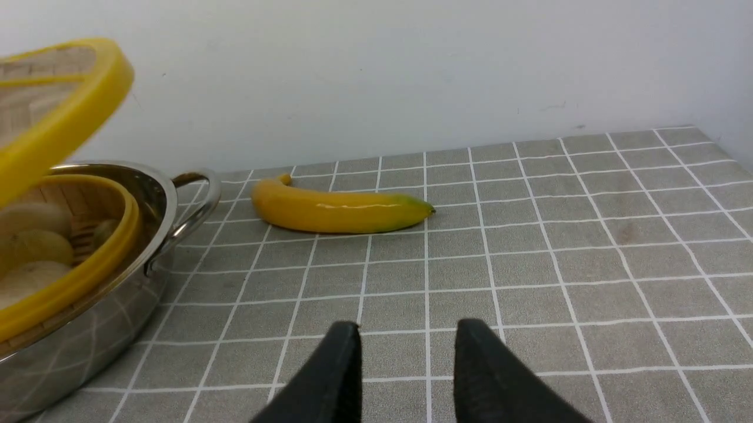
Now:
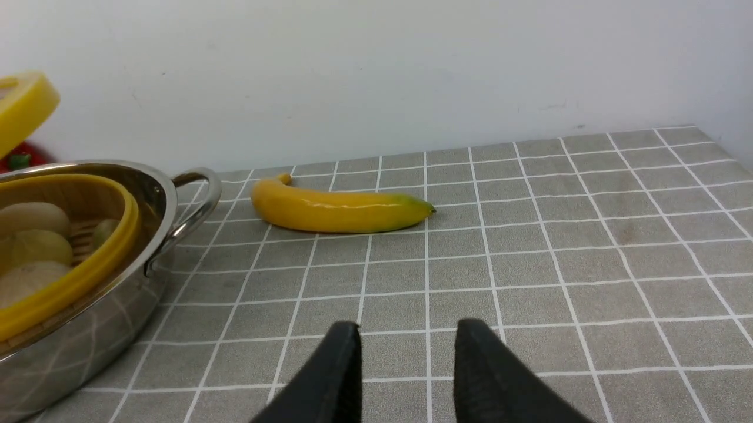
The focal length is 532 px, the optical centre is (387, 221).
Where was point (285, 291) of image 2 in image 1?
[285, 291]
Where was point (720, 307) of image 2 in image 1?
[719, 307]
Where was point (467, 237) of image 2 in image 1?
[467, 237]
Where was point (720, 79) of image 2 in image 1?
[720, 79]
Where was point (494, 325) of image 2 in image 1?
[493, 325]
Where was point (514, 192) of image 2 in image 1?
[514, 192]
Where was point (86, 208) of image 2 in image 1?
[86, 208]
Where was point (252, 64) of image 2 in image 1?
[252, 65]
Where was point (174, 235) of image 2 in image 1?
[174, 235]
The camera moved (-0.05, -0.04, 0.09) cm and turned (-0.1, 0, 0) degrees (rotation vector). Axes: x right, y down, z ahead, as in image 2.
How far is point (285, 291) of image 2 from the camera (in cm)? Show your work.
Match in image 1: (285, 291)
Lens distortion: small
Without the rotation = (285, 291) rotated by (0.1, 0, 0) degrees = (285, 290)
Parallax in y = 290 - 291 = -1 px, too small to triangulate
Depth by eye ~ 41.8 cm
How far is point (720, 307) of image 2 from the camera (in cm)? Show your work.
Match in image 1: (719, 307)
Lens distortion: small
Without the rotation = (719, 307) rotated by (0.1, 0, 0) degrees = (719, 306)
Parallax in x = 719 - 720 = -1 px, too small to triangulate
Depth by eye ~ 33.3 cm
